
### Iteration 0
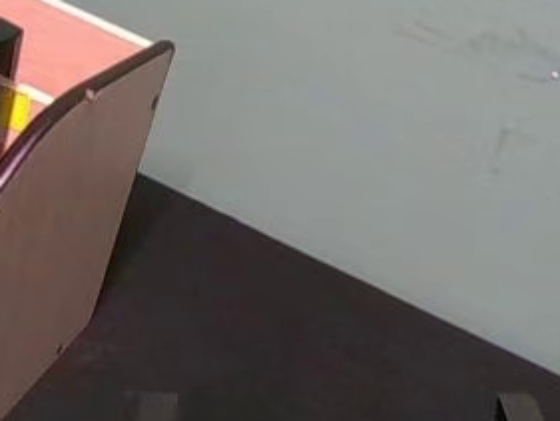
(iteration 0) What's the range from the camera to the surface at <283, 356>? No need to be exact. 38 centimeters.
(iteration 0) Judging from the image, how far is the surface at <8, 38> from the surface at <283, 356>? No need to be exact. 21 centimeters.

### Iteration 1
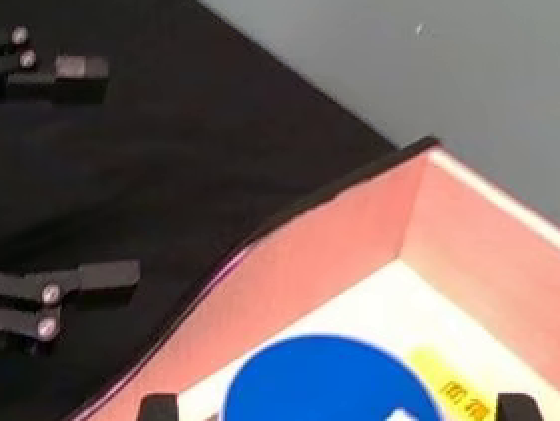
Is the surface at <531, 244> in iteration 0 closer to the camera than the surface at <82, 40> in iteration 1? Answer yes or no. Yes.
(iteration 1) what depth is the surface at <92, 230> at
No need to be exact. 42 centimeters.
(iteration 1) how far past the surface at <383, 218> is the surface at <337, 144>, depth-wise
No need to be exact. 23 centimeters.
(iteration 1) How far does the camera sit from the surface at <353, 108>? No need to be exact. 54 centimeters.
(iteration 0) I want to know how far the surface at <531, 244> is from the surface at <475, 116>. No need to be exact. 8 centimeters.
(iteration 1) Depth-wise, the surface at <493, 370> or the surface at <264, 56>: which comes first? The surface at <493, 370>.
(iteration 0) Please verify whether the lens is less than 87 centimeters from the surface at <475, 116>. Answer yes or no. Yes.
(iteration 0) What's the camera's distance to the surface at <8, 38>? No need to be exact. 23 centimeters.
